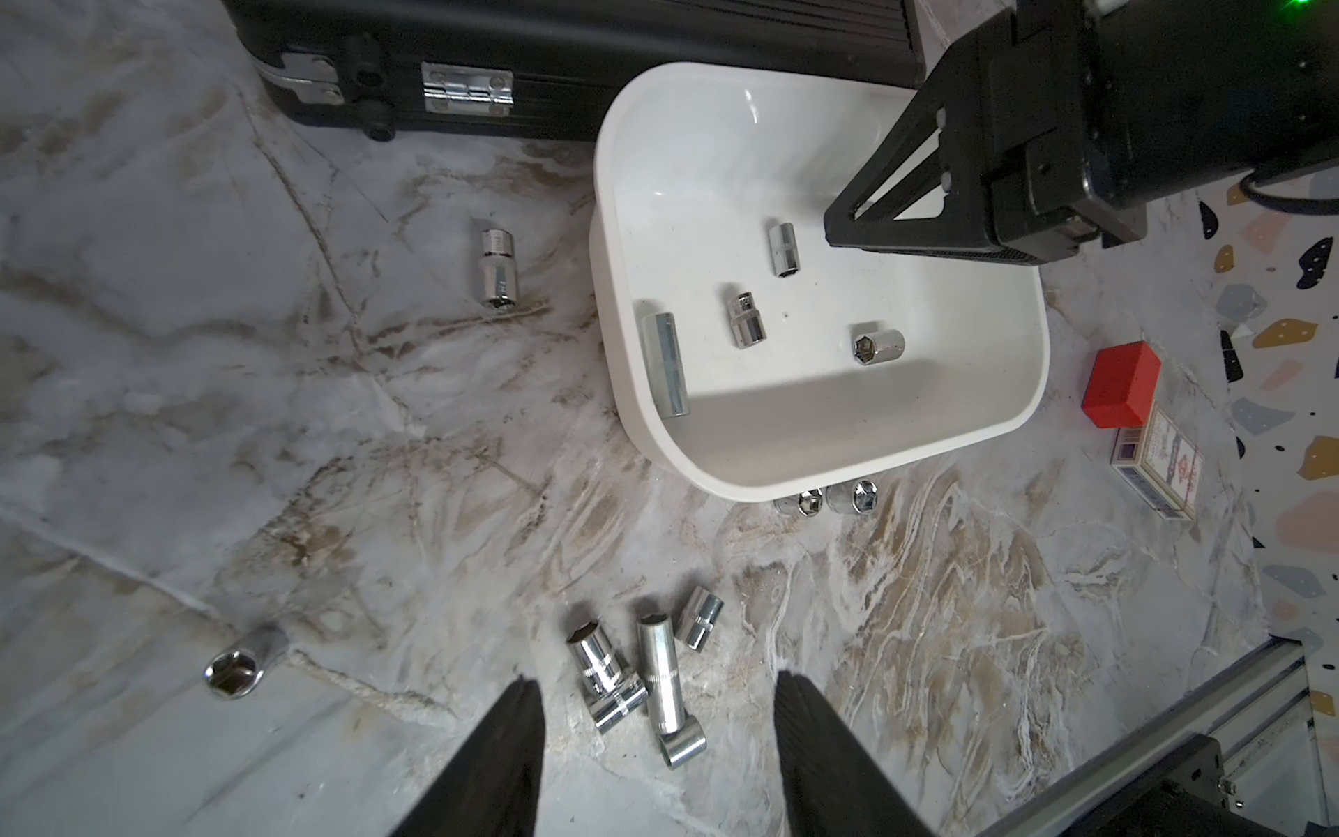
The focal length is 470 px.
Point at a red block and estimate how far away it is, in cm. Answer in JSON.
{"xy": [1119, 383], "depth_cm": 36.3}
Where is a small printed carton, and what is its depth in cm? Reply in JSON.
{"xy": [1160, 464], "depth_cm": 37.9}
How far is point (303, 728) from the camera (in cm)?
17.7
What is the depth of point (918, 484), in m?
0.304
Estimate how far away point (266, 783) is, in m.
0.172
